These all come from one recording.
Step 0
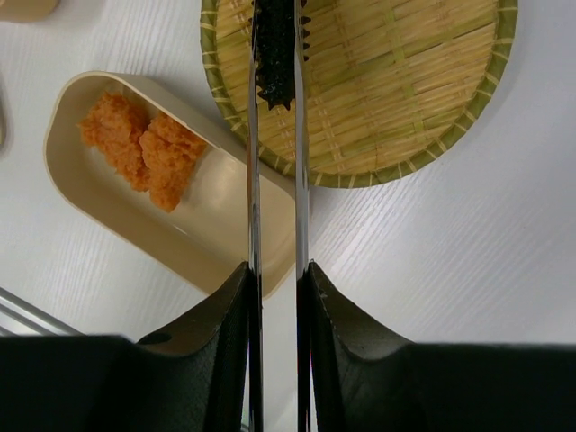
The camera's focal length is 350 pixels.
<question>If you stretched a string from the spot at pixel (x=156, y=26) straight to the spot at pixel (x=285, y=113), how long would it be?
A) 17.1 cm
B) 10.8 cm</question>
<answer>B) 10.8 cm</answer>
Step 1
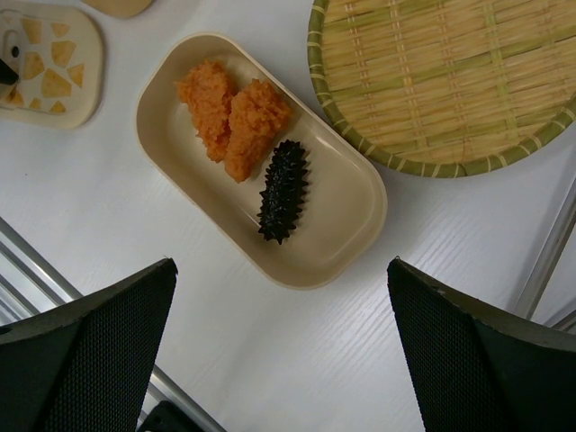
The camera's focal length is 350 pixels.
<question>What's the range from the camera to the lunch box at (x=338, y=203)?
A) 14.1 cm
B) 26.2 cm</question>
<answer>B) 26.2 cm</answer>
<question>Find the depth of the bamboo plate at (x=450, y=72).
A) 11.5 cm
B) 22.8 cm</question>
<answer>B) 22.8 cm</answer>
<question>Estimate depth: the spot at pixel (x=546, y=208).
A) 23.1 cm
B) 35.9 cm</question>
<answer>A) 23.1 cm</answer>
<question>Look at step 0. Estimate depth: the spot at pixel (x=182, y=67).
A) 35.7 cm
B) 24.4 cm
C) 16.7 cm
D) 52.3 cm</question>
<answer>B) 24.4 cm</answer>
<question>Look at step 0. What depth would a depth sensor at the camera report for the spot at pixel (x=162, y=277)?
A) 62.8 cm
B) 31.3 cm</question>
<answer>B) 31.3 cm</answer>
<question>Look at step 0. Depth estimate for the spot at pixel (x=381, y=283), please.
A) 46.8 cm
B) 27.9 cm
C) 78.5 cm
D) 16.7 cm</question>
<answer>B) 27.9 cm</answer>
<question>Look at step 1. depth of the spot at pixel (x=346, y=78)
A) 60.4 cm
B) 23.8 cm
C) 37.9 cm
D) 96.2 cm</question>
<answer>B) 23.8 cm</answer>
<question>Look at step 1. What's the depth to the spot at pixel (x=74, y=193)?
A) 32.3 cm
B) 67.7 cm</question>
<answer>A) 32.3 cm</answer>
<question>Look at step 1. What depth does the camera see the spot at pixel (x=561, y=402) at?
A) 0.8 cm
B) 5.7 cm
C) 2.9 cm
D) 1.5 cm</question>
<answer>B) 5.7 cm</answer>
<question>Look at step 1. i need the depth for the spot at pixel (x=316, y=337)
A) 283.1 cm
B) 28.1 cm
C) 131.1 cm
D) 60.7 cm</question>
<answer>B) 28.1 cm</answer>
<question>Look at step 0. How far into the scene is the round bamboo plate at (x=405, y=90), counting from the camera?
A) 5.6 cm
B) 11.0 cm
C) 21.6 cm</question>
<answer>C) 21.6 cm</answer>
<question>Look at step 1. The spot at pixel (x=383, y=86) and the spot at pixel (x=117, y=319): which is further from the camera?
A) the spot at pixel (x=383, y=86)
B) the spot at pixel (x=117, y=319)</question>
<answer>A) the spot at pixel (x=383, y=86)</answer>
